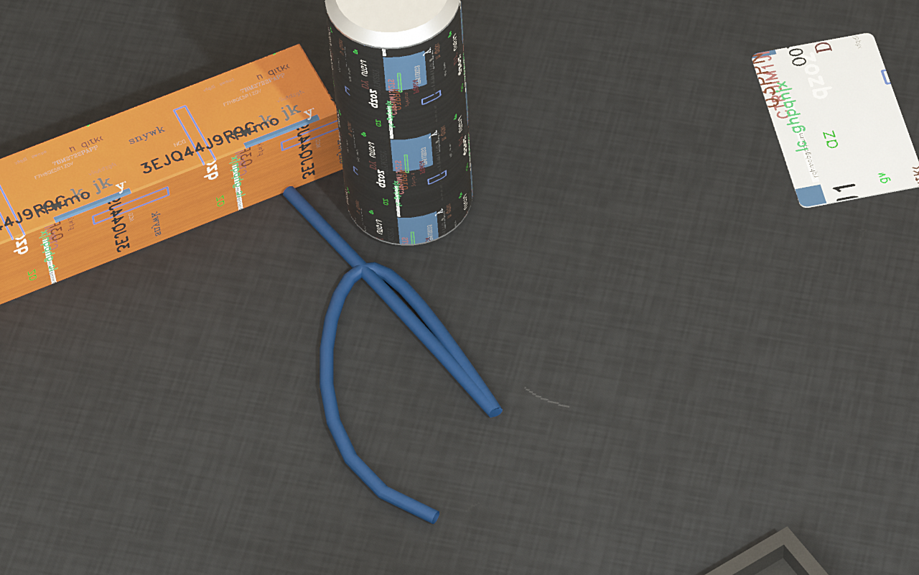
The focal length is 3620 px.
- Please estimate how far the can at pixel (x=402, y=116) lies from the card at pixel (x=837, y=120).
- 0.21m
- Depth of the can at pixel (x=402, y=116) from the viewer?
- 1.43m
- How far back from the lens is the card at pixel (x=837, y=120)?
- 1.54m
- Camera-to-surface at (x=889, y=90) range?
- 1.54m
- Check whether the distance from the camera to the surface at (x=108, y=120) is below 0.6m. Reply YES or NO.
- NO
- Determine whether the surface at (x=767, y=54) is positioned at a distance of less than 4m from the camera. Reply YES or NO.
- YES
